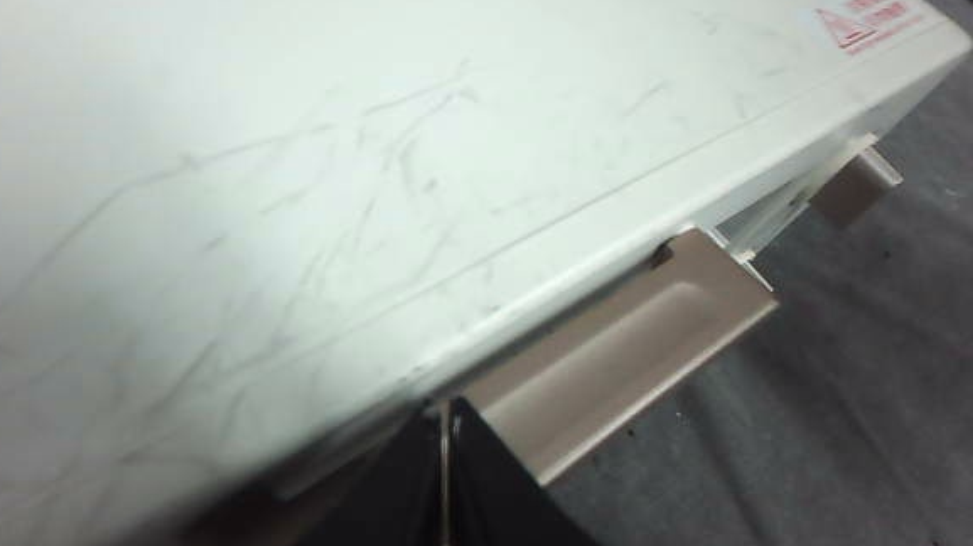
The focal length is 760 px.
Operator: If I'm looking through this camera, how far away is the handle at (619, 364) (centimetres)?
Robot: Approximately 16.0cm
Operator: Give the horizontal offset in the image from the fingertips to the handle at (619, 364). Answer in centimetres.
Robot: Right by 3.5cm
